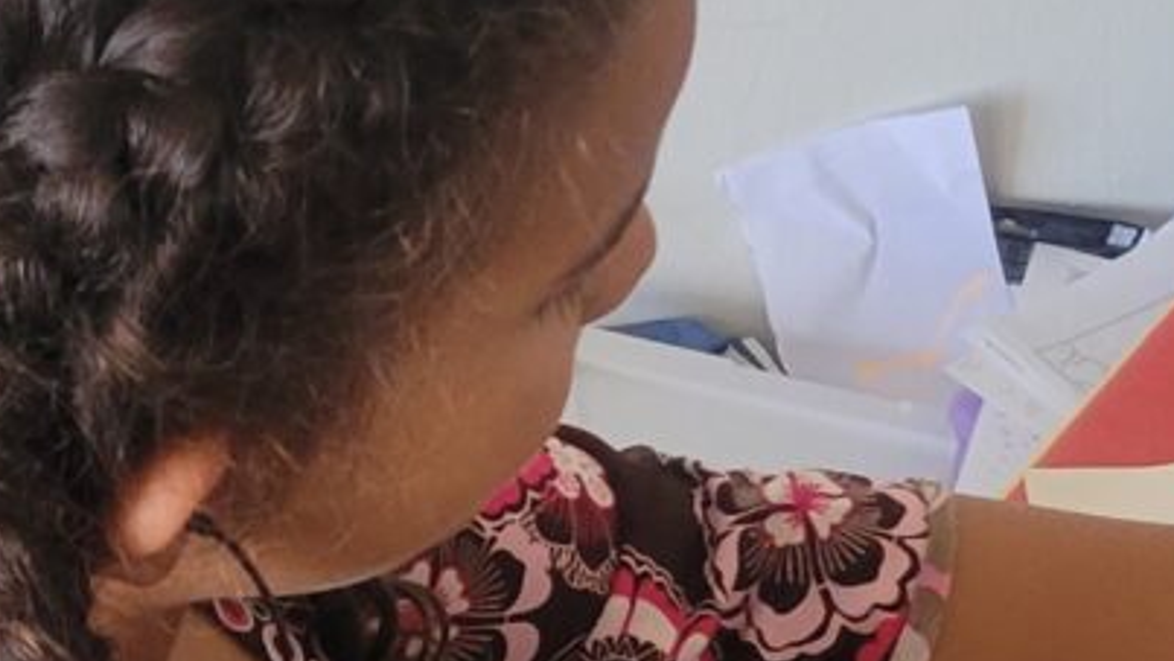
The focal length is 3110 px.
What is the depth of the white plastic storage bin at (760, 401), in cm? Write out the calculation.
Opposite edges: (574, 376), (954, 467)
Physical size ≈ 18.1 cm
Size in the image = √((954 - 574)² + (467 - 376)²) = 391 px
Distance = focal length × physical size / size in the image = 3110 × 18.1 / 391 = 144.0 cm
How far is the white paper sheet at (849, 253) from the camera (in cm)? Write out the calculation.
Opposite edges: (866, 122), (929, 402)
Physical size ≈ 14.0 cm
Size in the image = √((929 - 866)² + (402 - 122)²) = 287 px
Distance = focal length × physical size / size in the image = 3110 × 14.0 / 287 = 151.7 cm
